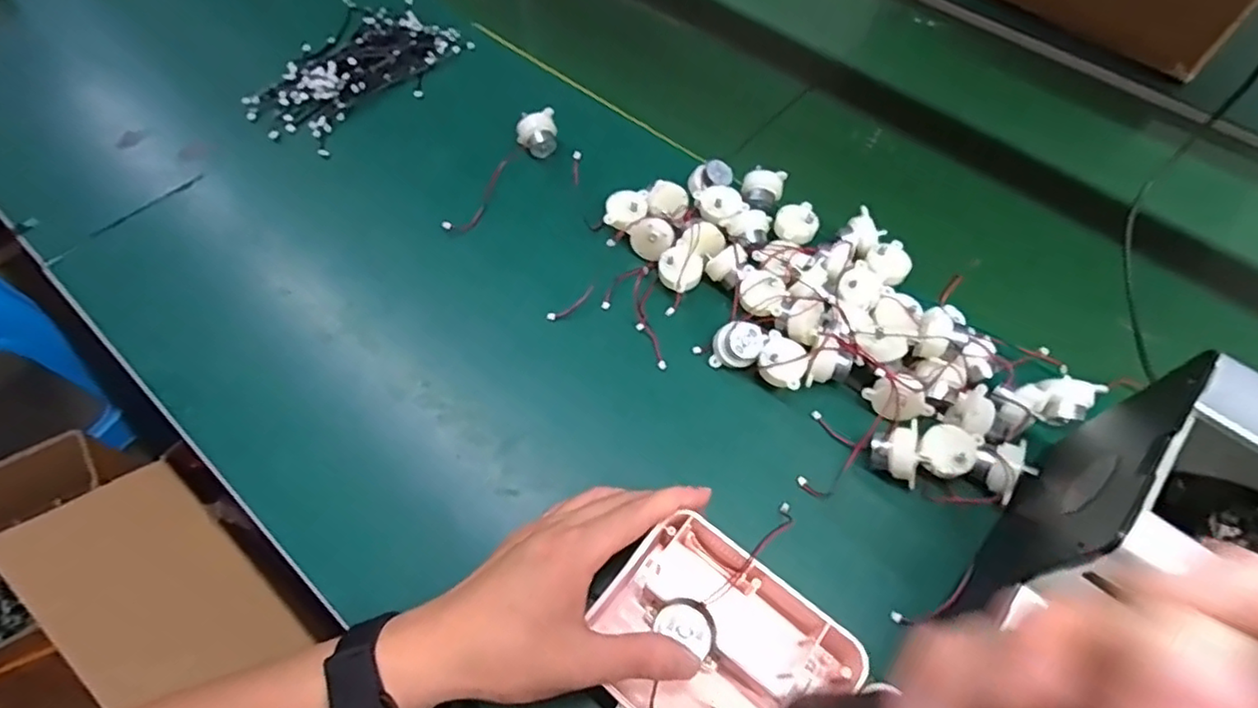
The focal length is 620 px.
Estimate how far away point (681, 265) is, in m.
0.46
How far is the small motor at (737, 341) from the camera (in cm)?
43.8
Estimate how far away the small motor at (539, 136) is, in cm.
54.2
